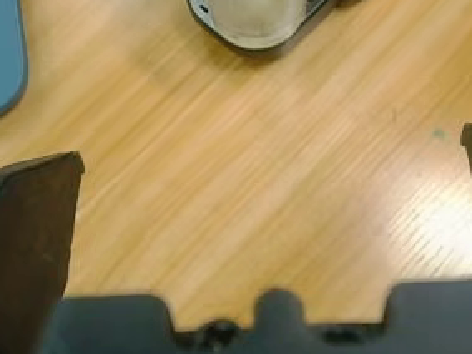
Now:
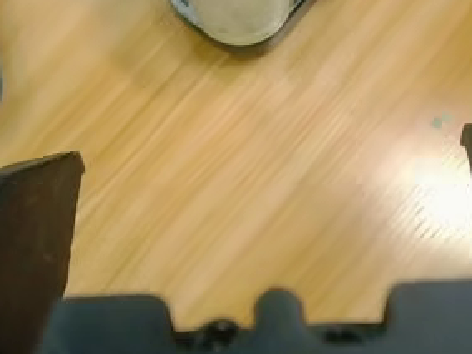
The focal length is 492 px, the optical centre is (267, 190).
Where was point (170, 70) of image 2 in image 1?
[186, 71]
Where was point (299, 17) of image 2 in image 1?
[311, 28]
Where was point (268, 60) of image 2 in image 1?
[279, 66]
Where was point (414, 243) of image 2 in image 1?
[412, 246]
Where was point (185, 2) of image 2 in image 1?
[204, 9]
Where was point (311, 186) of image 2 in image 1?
[314, 186]
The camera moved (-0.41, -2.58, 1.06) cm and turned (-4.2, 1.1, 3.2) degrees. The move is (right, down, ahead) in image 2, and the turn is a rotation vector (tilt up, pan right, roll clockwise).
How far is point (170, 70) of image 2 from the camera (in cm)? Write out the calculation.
Match in image 1: (186, 71)
Lens distortion: small
With the camera's turn undone = (186, 71) rotated by (4.2, -1.1, -3.2) degrees = (167, 37)
Disparity in y = 37 - 70 = -33 px
Pixels from centre = 37 - 190 = -153 px
Depth = (focal length · move down - pixels from centre · move ahead) / disparity = (492 · (-2.58) - (-153) · 1.06) / (-33) = (-1269.36 - (-162.18)) / (-33) = -1107.18 / (-33) = 33.6 cm
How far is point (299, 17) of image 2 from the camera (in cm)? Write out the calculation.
Match in image 1: (311, 28)
Lens distortion: small
With the camera's turn undone = (311, 28) rotated by (4.2, -1.1, -3.2) degrees = (292, -15)
Disparity in y = -15 - 17 = -32 px
Pixels from centre = -15 - 190 = -205 px
Depth = (focal length · move down - pixels from centre · move ahead) / disparity = (492 · (-2.58) - (-205) · 1.06) / (-32) = (-1269.36 - (-217.3)) / (-32) = -1052.06 / (-32) = 32.9 cm
